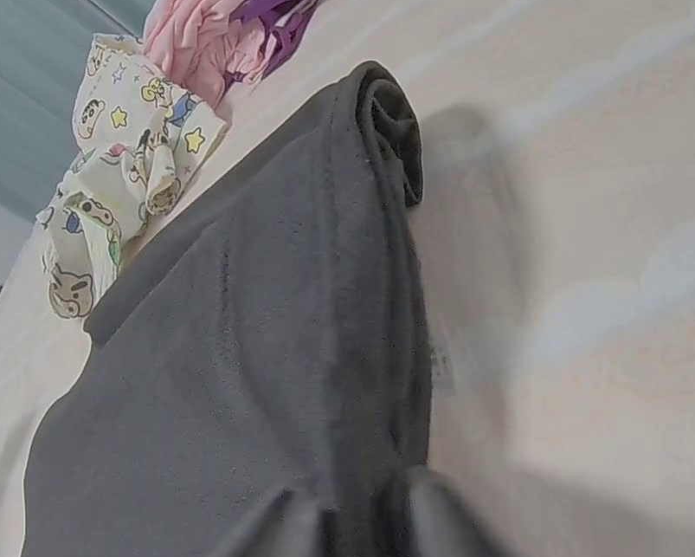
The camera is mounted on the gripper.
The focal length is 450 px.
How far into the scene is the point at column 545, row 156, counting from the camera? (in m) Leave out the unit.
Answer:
0.128
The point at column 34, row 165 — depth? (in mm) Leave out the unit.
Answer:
2114
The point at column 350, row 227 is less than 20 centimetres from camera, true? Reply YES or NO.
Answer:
YES
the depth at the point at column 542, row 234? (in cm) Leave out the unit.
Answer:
11.8
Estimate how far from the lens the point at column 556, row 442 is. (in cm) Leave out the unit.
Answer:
9.2
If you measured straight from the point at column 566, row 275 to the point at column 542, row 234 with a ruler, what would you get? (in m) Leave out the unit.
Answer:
0.016
